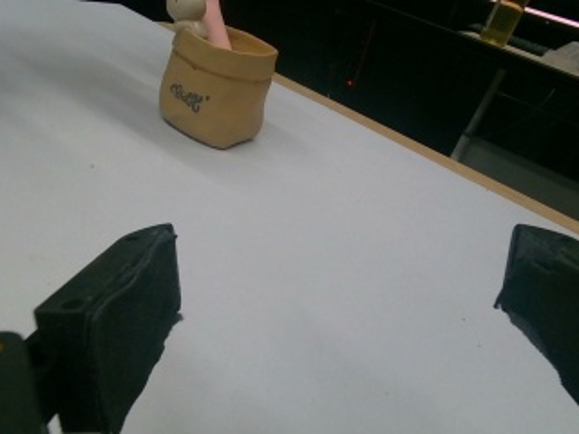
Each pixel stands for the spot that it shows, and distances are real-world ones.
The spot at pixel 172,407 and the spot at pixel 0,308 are 8.0cm apart.
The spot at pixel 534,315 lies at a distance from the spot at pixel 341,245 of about 17.0cm.
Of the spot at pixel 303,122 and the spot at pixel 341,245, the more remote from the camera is the spot at pixel 303,122.
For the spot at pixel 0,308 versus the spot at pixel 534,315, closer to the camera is the spot at pixel 534,315.
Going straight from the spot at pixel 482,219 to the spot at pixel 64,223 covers 30.8cm.
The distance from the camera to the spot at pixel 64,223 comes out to 20.7cm.
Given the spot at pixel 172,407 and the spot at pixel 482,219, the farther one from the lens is the spot at pixel 482,219.
